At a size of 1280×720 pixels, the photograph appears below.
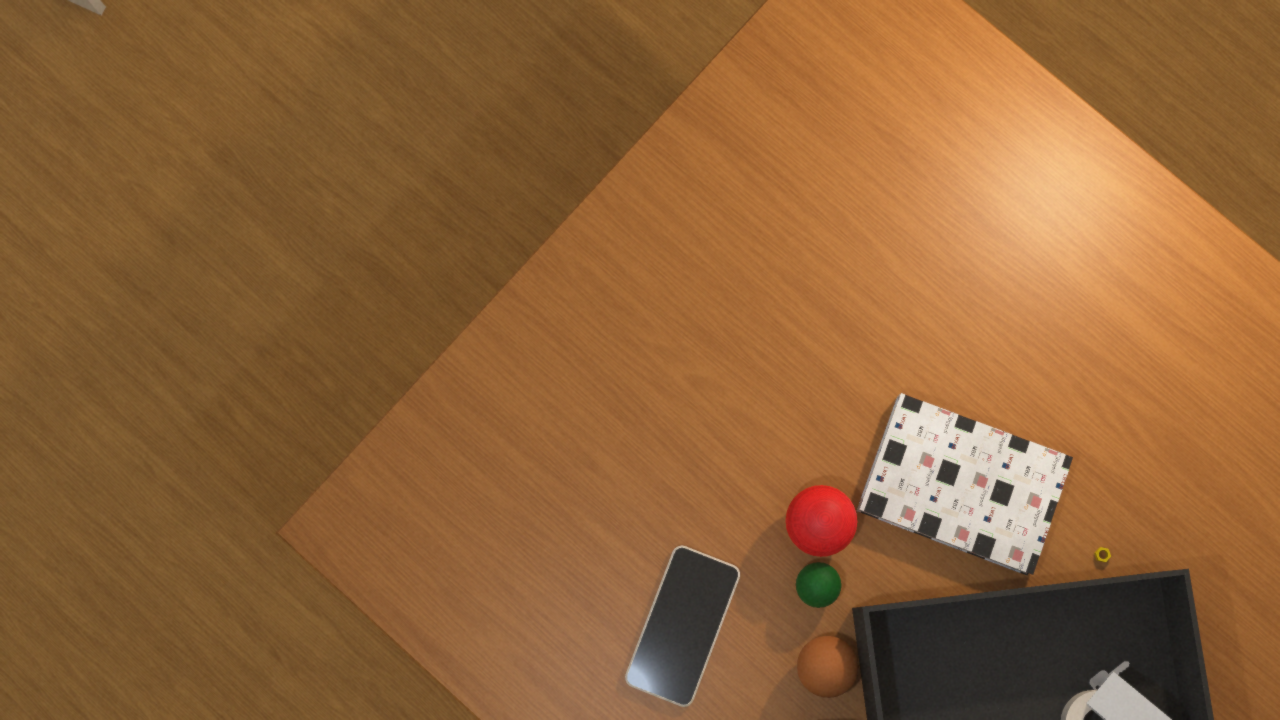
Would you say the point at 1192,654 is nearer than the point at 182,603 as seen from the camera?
Yes

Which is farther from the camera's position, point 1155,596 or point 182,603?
point 182,603

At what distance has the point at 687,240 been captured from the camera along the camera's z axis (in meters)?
1.632

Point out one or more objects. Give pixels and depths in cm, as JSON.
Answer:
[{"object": "ball", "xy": [818, 585], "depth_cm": 153.7}]

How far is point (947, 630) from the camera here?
1570 millimetres

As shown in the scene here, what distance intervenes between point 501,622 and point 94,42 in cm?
123.1

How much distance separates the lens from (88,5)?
2332mm

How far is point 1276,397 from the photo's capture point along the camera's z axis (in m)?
1.609

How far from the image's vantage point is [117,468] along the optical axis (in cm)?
225.9

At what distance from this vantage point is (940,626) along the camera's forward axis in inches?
61.84

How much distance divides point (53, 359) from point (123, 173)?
10.91 inches

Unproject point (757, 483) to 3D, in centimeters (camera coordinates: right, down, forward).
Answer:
(11.3, 11.9, 159.5)

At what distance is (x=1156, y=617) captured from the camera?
157.2 cm

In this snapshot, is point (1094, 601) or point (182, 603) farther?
point (182, 603)

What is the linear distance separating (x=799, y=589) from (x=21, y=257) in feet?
4.303

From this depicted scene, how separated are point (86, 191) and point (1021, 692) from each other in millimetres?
1472

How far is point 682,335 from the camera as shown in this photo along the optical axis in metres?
1.617

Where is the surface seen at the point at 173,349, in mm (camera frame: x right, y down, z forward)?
(-644, -14, 2285)
